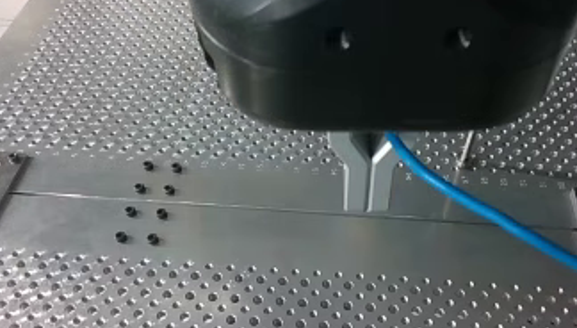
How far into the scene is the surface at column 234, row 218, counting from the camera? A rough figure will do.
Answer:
0.54 metres
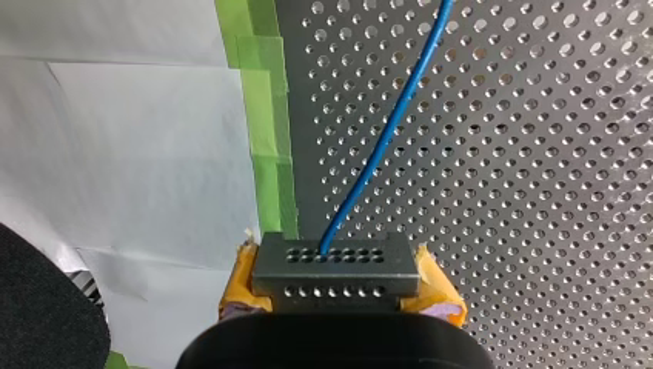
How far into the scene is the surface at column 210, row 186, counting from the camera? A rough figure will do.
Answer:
0.48 metres
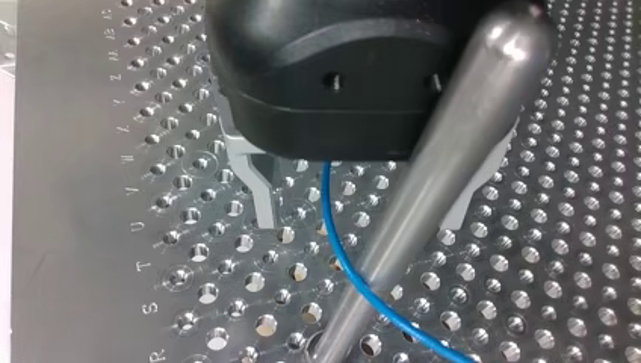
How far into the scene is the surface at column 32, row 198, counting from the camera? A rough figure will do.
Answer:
0.21 metres
